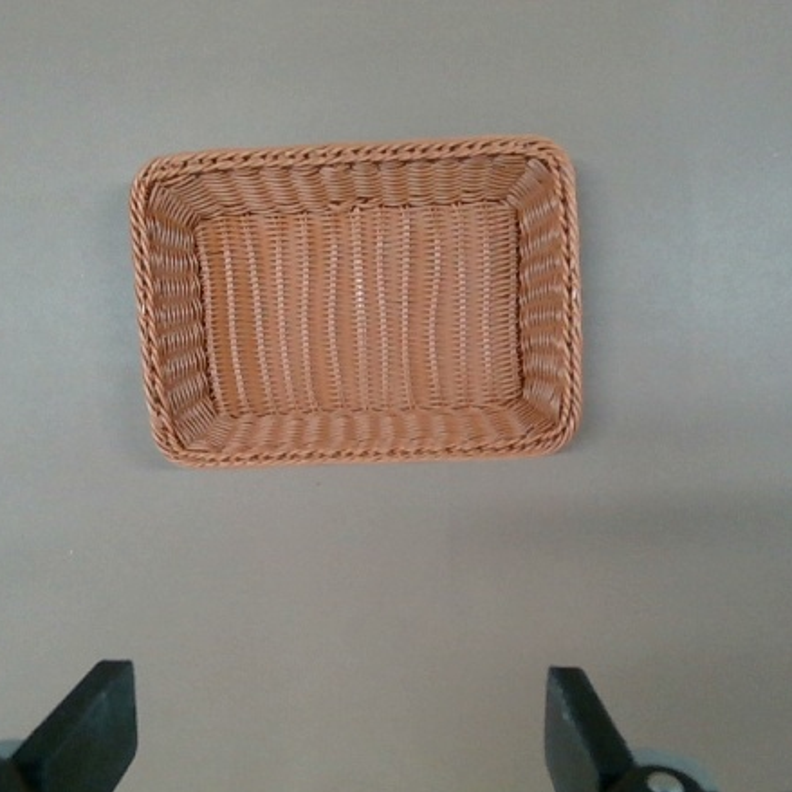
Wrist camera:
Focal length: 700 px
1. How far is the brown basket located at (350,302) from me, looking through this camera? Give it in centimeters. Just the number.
60.1
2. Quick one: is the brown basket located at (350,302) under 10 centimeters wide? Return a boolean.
False
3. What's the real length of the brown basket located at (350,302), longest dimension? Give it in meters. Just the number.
0.343
